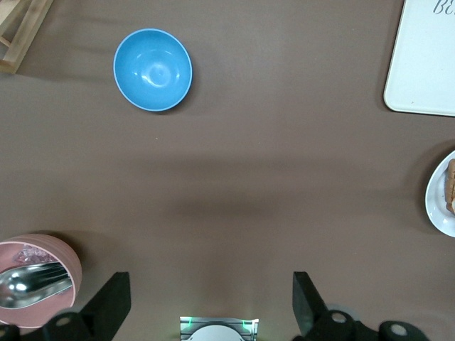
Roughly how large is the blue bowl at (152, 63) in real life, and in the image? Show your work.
Actual size ~ 13.2 cm
Edge pixels: (125, 96), (179, 42)
Apparent size = sqrt((179 - 125)**2 + (96 - 42)**2) = 76 px
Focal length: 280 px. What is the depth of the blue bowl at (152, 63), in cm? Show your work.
Distance = focal length * actual size / apparent size = 280 * 13.2 / 76 = 48.6 cm
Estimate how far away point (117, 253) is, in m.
0.618
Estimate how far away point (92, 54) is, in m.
0.506
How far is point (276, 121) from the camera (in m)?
0.548
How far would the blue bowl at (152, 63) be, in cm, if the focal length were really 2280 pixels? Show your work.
Distance = focal length * actual size / apparent size = 2280 * 13.2 / 76 = 396.0 cm
